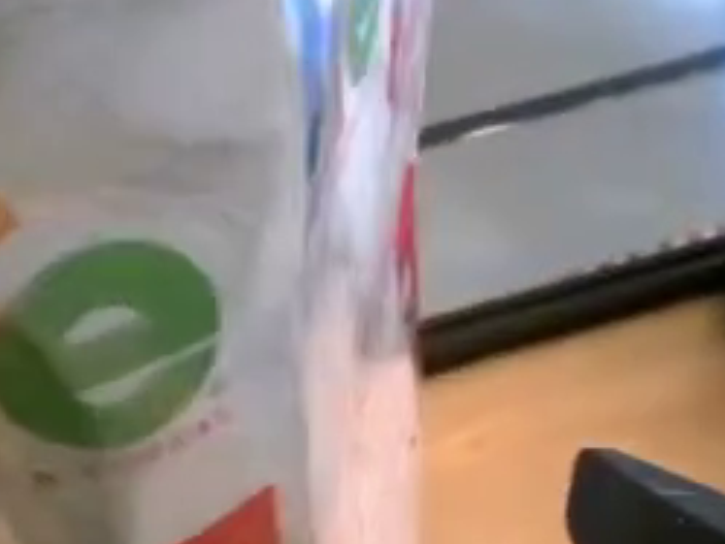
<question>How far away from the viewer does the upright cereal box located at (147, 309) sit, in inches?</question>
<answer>About 3 inches.</answer>
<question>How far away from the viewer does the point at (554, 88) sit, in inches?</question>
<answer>About 94 inches.</answer>
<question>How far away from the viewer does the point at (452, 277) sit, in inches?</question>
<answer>About 73 inches.</answer>
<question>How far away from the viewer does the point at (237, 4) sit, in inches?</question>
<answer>About 3 inches.</answer>
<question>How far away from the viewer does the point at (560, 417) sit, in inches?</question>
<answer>About 18 inches.</answer>
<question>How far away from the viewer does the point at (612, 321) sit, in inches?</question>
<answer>About 20 inches.</answer>
